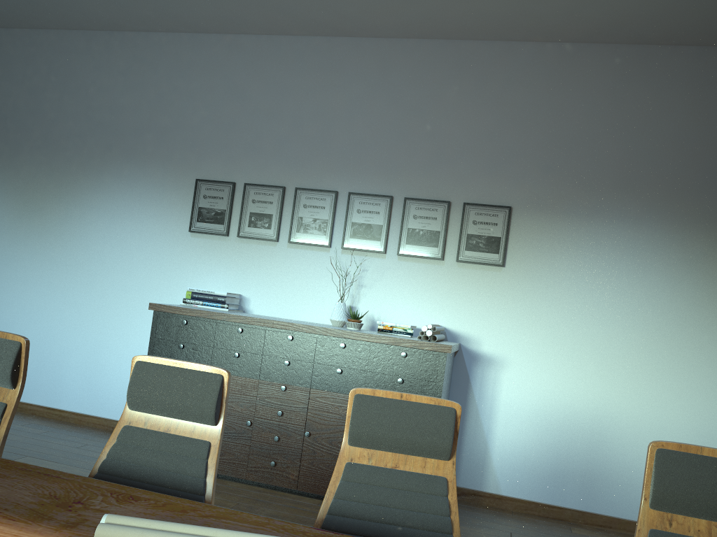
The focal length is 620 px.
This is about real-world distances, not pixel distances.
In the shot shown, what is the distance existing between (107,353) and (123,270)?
0.78m

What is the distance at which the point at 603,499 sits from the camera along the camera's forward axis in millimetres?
4689

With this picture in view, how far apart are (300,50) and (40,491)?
4.66 metres

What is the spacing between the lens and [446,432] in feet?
6.96

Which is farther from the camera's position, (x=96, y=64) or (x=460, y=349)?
(x=96, y=64)

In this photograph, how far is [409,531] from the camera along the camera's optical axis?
2.05 metres

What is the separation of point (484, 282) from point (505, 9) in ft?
6.70

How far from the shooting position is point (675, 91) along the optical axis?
4.72 meters

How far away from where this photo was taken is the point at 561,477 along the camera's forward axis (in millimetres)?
4767

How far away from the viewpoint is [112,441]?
225 centimetres

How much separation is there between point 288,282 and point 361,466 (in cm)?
335

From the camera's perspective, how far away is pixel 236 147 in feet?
18.2

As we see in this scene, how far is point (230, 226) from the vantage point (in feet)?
18.1

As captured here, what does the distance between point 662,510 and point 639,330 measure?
3118mm

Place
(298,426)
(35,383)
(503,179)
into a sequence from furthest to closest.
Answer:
(35,383) → (503,179) → (298,426)

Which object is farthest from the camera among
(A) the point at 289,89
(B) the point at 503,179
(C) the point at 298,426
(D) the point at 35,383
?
(D) the point at 35,383

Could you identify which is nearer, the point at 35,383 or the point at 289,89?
the point at 289,89

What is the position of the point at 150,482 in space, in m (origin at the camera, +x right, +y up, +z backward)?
(-0.72, -0.64, -2.15)

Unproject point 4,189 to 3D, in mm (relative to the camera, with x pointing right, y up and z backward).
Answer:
(-3474, 1062, -6089)

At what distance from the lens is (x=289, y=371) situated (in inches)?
179

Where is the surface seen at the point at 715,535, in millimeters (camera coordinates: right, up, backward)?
(1038, -694, -1805)

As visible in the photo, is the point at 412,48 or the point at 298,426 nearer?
the point at 298,426

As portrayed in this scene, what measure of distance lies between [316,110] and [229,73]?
0.91m
